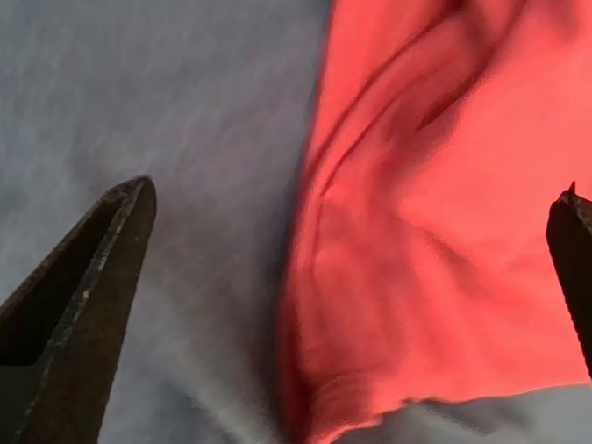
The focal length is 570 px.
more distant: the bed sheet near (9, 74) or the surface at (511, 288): The surface at (511, 288)
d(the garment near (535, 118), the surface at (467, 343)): 7.1 centimetres
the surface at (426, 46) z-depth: 15.0 centimetres
